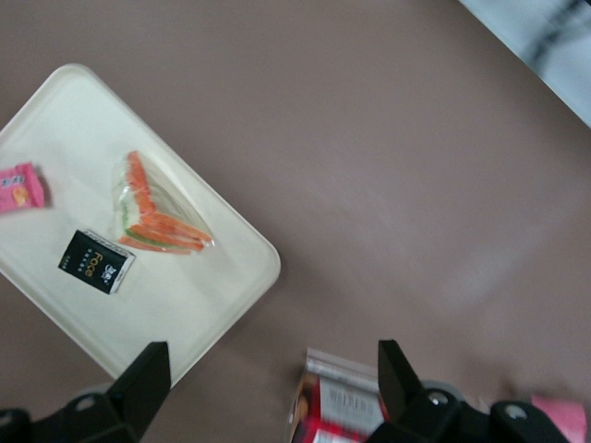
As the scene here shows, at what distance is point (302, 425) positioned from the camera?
0.349 m

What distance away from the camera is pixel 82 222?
45.4 cm

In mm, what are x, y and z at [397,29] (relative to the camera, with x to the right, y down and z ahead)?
(122, -239, 440)

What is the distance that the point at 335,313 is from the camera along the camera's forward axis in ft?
1.495

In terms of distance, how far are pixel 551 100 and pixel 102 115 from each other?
0.566 metres

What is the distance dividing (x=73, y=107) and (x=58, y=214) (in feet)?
0.454

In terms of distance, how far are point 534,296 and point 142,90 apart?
0.563 metres

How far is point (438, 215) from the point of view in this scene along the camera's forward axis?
44.8 centimetres

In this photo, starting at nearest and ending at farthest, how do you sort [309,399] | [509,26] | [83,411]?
[83,411], [309,399], [509,26]

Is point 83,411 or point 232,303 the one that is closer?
point 83,411

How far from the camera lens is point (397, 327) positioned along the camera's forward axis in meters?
0.455

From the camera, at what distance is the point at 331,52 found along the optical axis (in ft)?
1.452

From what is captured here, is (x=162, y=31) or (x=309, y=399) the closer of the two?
(x=309, y=399)

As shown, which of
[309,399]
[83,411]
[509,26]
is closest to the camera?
[83,411]

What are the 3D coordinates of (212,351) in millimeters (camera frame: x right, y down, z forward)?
(-113, 168, 461)

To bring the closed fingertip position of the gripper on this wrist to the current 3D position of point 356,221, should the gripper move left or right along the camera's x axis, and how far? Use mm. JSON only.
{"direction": "right", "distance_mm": 82}

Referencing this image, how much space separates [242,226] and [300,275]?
9.7cm

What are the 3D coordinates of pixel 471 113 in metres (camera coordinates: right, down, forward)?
(0.215, -0.135, 0.442)

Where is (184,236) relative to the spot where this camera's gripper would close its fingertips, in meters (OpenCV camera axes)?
(-0.122, -0.036, 0.251)

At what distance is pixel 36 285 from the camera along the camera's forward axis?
45.8 centimetres

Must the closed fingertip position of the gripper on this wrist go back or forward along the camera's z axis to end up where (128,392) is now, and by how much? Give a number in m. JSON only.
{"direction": "back", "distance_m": 0.047}

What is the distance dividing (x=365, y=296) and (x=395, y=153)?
0.185 metres

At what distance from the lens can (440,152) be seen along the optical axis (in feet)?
1.460

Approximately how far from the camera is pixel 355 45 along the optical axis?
44.2 cm

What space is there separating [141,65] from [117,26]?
0.192 ft

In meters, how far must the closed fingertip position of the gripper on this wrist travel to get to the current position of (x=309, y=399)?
0.267

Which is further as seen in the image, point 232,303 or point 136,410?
point 232,303
